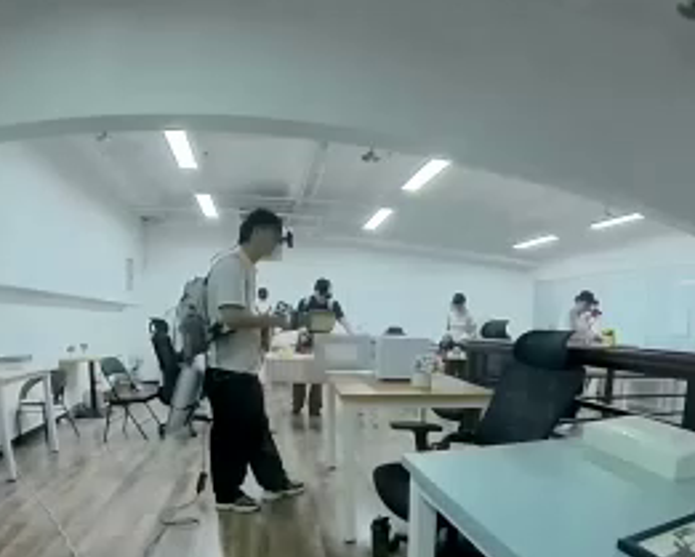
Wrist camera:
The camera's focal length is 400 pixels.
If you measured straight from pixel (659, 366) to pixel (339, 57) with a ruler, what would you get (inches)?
I get 84.9 inches.
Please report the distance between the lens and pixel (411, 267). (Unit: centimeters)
Approximately 591.8 centimeters.
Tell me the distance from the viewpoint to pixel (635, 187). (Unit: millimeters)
It's roughly 2672 millimeters from the lens.
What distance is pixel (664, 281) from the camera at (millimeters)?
That's 4633 millimeters.
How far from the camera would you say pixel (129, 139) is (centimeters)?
About 412.7 centimeters from the camera.
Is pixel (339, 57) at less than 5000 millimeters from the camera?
Yes.
